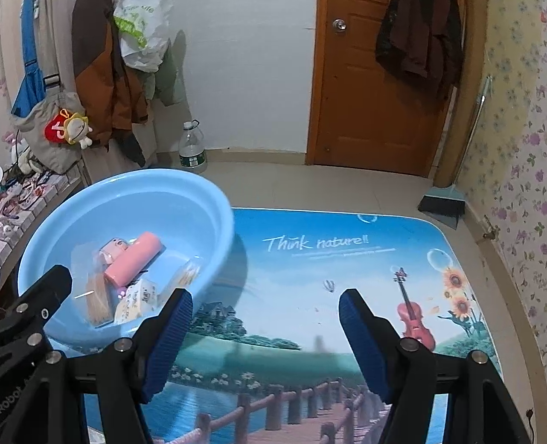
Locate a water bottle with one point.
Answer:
[191, 147]

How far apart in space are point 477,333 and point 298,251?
0.279 metres

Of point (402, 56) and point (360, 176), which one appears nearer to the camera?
point (402, 56)

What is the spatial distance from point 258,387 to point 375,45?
5.089 ft

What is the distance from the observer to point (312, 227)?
0.392m

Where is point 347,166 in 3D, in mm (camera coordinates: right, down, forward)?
(488, -365, 1636)

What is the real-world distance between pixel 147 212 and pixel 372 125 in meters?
1.466

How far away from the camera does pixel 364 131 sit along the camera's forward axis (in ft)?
4.809

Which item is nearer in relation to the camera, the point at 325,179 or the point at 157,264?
the point at 157,264

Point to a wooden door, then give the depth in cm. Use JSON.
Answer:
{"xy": [371, 57], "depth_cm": 116.4}

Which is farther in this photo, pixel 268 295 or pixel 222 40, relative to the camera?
pixel 222 40

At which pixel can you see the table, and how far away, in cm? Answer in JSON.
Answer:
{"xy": [350, 271], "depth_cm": 32.7}

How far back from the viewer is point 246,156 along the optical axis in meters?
1.627

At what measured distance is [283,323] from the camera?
10.50 inches

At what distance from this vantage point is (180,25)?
1075 mm

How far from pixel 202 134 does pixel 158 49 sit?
2.414 ft

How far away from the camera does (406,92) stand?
1266 mm

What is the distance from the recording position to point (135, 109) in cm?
93.4

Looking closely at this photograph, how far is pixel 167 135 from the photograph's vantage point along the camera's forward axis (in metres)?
1.535

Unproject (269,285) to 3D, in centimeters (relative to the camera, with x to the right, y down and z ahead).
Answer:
(-0.4, 7.6, 30.7)
